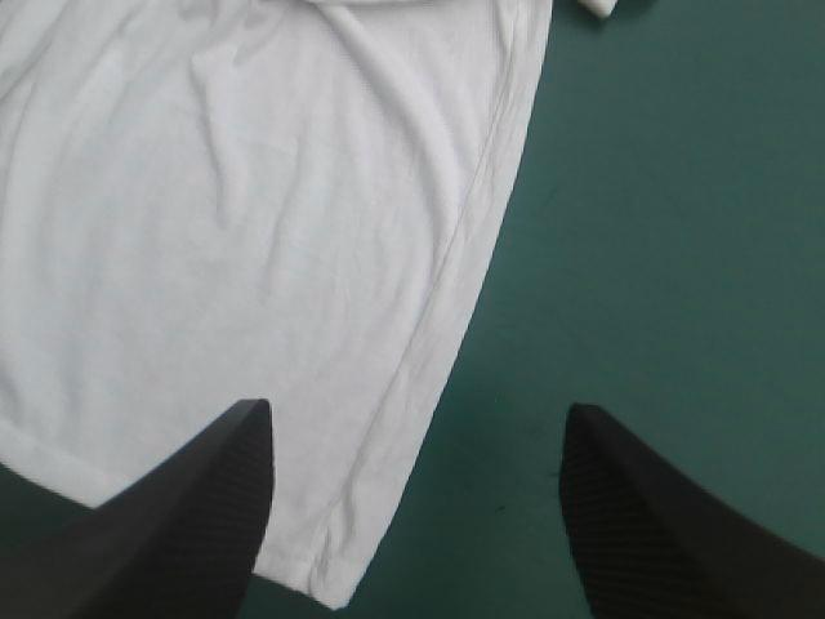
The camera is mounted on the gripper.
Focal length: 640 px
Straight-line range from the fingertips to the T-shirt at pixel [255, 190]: 25.3 cm.
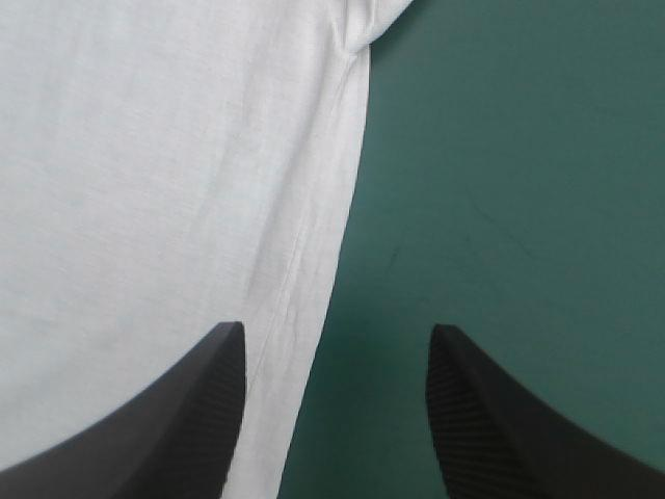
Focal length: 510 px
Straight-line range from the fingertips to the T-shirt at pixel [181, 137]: 17.5 cm.
